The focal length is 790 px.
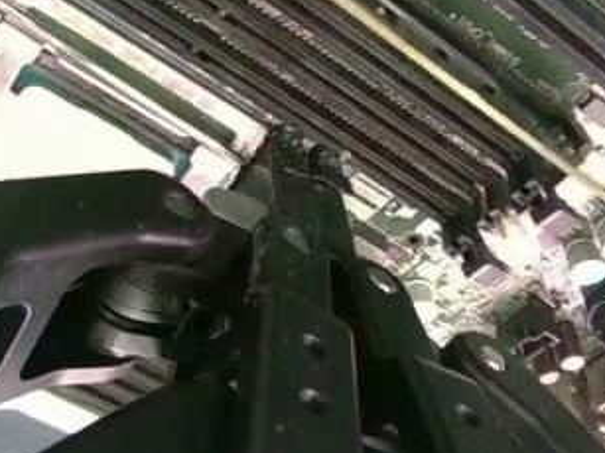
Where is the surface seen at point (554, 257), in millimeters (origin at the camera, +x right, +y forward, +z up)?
(62, 198, -8)

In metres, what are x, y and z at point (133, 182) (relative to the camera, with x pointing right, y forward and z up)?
(-0.023, 0.106, 0.006)

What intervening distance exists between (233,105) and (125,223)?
0.079 m

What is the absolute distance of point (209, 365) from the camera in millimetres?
99

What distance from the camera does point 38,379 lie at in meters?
0.098

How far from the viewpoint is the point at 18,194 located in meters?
0.092

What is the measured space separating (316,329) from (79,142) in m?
0.097

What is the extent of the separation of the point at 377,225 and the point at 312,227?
7.0 cm

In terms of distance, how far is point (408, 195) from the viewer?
182mm

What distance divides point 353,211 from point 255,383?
0.374ft

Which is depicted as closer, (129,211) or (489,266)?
(129,211)

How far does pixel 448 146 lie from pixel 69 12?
0.085 m

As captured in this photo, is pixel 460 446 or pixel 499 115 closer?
pixel 460 446

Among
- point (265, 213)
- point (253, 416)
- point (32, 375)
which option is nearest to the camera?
point (253, 416)

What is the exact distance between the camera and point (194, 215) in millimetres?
109

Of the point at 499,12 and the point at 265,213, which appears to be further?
the point at 499,12

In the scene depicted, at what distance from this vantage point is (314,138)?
0.176 m

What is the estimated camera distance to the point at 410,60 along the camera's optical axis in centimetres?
16.1

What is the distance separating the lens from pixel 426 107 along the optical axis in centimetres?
16.6

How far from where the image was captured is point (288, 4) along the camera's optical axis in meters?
0.153

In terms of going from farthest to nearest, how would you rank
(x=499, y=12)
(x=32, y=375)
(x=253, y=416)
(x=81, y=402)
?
(x=81, y=402), (x=499, y=12), (x=32, y=375), (x=253, y=416)

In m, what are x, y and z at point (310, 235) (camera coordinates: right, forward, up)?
(0.001, 0.124, -0.001)
